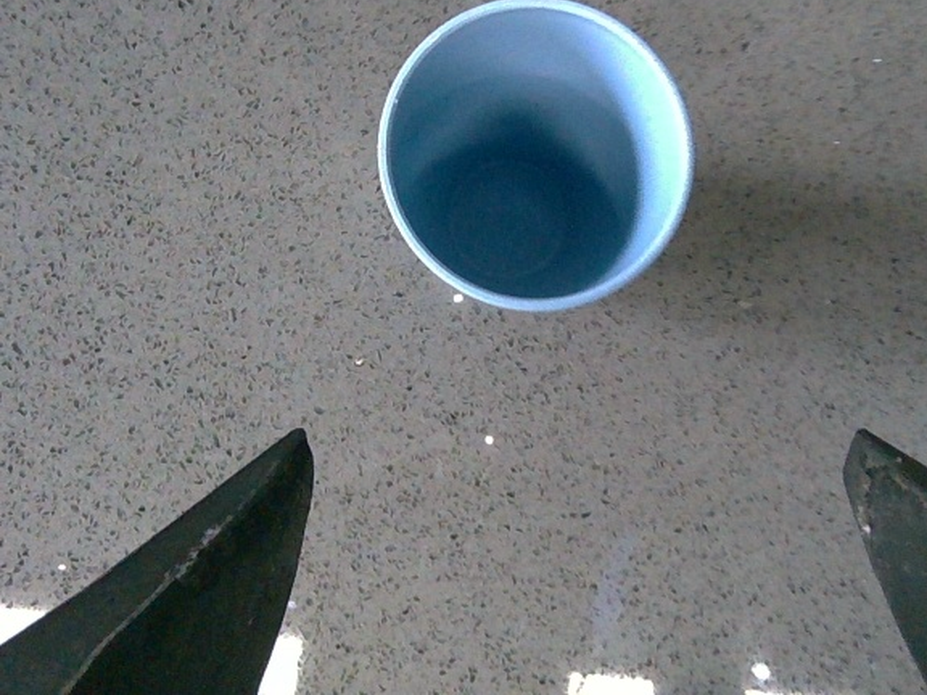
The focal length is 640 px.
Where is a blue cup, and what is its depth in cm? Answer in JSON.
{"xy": [538, 147], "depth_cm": 24.2}
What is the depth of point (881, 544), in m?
0.091
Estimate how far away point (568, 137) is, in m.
0.223
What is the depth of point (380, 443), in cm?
25.4
